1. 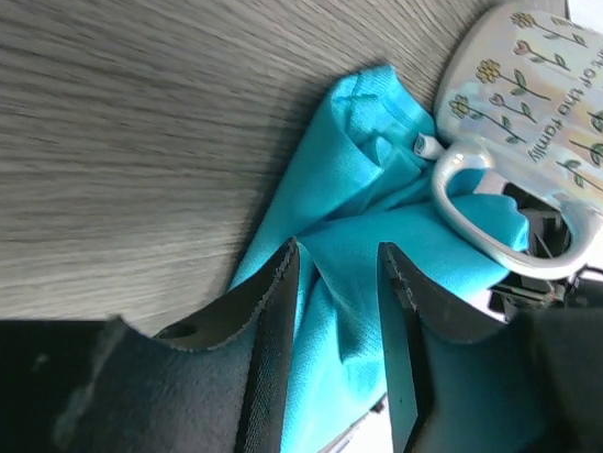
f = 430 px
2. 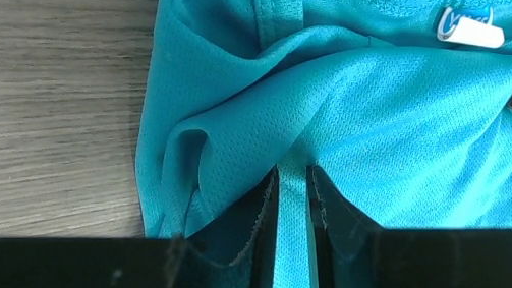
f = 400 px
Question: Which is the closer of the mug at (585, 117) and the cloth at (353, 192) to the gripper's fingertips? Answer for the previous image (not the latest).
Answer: The cloth.

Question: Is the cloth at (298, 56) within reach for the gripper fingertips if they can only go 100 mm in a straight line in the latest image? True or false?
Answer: True.

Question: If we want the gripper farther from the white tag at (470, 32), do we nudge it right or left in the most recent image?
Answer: Left.

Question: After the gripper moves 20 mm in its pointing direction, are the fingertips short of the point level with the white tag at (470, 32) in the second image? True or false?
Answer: True.

